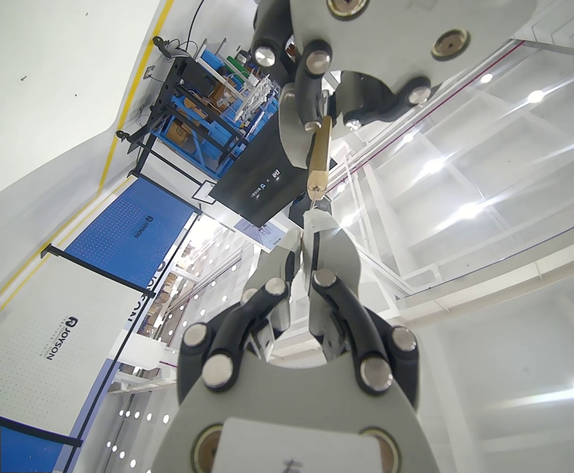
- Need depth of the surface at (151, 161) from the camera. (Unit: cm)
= 253.1
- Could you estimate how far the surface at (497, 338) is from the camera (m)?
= 3.908
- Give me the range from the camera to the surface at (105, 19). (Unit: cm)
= 25.4
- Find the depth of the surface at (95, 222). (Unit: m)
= 2.303
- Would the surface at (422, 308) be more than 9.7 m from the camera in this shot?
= no
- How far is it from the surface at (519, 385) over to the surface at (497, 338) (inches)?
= 32.7
